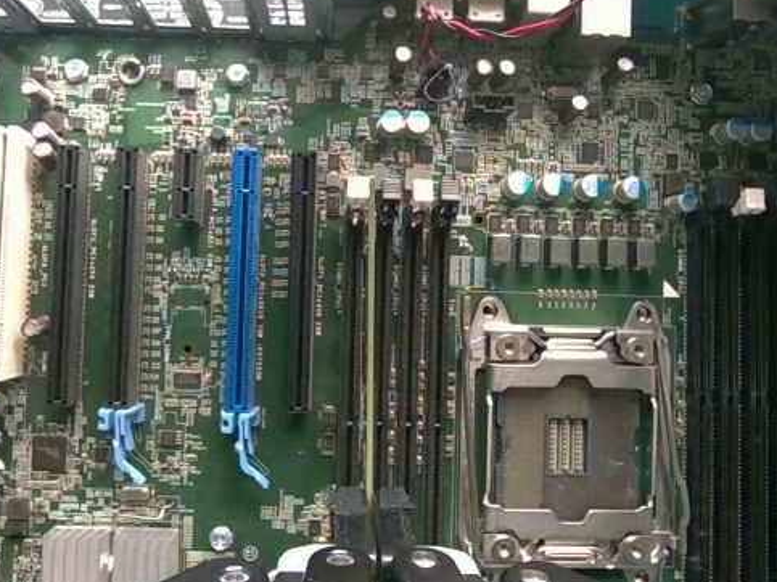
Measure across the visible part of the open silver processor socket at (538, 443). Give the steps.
Physical span: about 7.8 cm
Opposite edges: (461, 440), (676, 449)
Span in pixels = sqrt((676 - 461)^2 + (449 - 440)^2) = 215 px
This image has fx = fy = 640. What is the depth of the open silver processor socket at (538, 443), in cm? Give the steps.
Depth = focal length * physical span / span in pixels = 640 * 7.8 / 215 = 23.2 cm
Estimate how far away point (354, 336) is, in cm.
22.7
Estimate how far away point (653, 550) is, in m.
0.22
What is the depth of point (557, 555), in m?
0.22
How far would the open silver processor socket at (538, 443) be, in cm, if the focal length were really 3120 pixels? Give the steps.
Depth = focal length * physical span / span in pixels = 3120 * 7.8 / 215 = 113.2 cm
